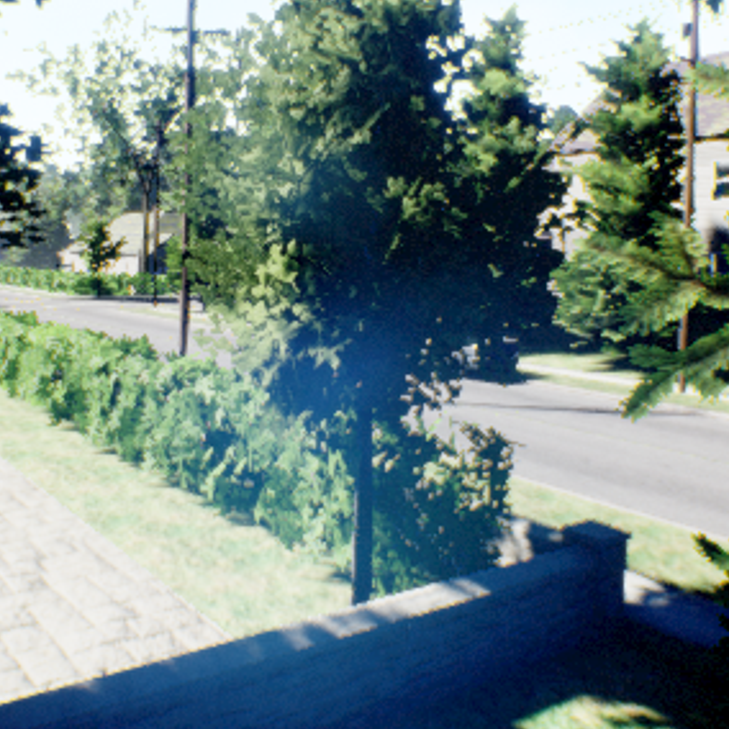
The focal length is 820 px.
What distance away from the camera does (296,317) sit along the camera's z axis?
6.60 meters

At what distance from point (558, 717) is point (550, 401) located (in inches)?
601

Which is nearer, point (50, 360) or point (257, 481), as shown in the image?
point (257, 481)

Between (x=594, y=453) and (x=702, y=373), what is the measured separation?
13.3 meters

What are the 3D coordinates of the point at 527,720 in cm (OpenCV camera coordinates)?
(119, 265, 677)

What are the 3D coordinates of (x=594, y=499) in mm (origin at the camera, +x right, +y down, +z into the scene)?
(3226, 1852, 12554)

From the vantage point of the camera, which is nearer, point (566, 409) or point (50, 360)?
point (50, 360)

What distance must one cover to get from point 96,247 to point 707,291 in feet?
197

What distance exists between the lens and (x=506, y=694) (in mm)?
7124

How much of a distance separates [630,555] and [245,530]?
15.1 ft

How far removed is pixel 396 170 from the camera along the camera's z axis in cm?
666

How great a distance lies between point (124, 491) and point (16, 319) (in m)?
9.67

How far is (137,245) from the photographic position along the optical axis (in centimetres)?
7562

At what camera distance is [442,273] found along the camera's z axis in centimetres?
687

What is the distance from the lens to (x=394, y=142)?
6542 millimetres

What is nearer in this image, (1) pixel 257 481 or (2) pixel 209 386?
(2) pixel 209 386

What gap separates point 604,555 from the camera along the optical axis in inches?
319

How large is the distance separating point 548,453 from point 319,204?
10409 mm

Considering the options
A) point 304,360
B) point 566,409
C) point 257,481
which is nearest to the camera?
point 304,360

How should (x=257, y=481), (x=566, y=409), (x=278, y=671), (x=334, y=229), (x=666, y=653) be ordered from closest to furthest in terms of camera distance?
1. (x=278, y=671)
2. (x=334, y=229)
3. (x=666, y=653)
4. (x=257, y=481)
5. (x=566, y=409)

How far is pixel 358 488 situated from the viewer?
768 centimetres

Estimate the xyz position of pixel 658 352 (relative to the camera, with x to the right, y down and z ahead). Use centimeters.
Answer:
(106, -6, 316)

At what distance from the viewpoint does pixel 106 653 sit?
724 centimetres
